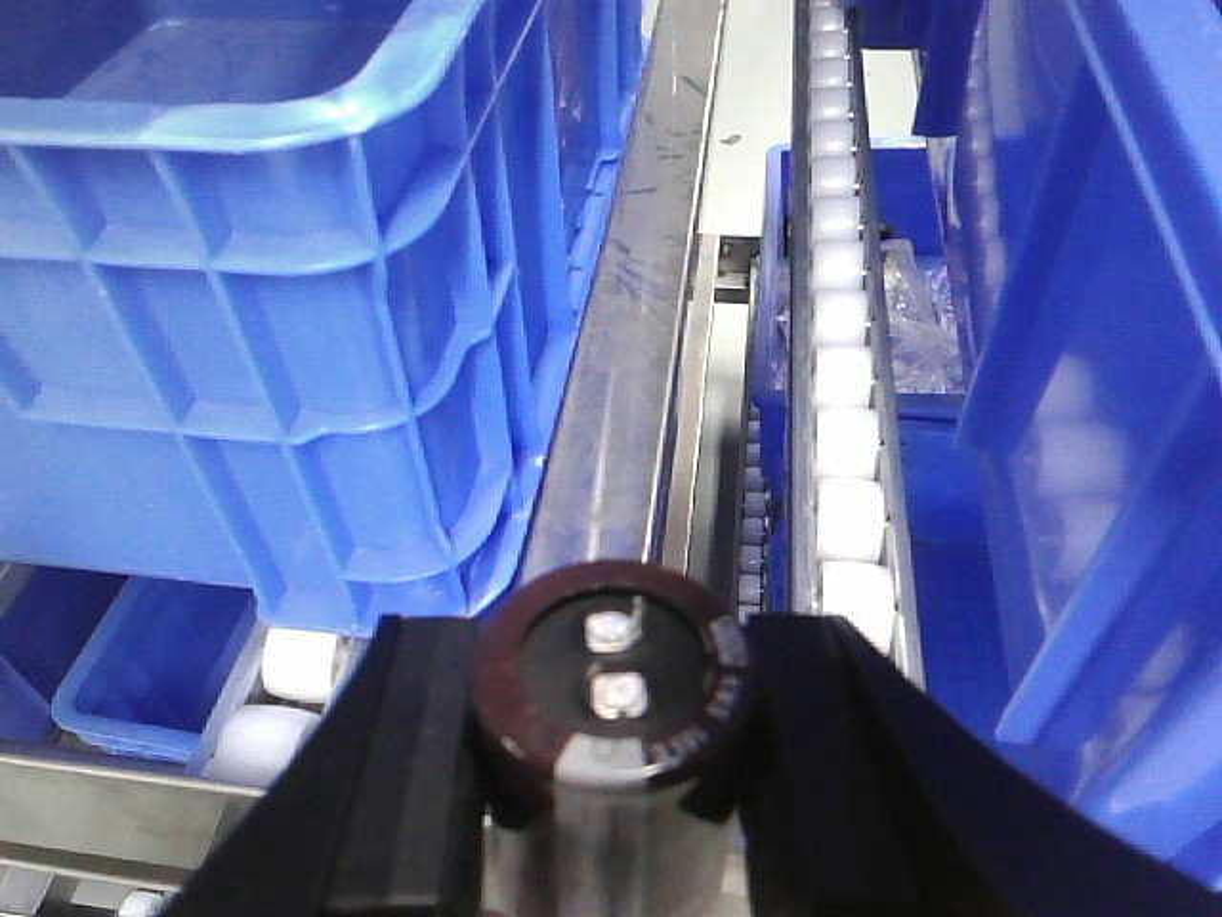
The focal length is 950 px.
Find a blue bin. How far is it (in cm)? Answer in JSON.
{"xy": [287, 285], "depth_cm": 19.1}
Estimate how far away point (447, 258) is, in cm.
22.0
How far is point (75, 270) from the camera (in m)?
0.194
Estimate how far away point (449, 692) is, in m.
0.096
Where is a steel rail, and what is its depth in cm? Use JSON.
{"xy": [623, 362], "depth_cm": 33.9}
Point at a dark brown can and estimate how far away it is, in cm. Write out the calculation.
Location: (615, 686)
Opposite edges: (484, 739), (737, 739)
Size in the image = 737 − 484 = 253 px
Physical size ≈ 2.4 cm
Distance from the camera = focal length × physical size ÷ size in the image = 950 × 2.4 ÷ 253 = 9.0 cm
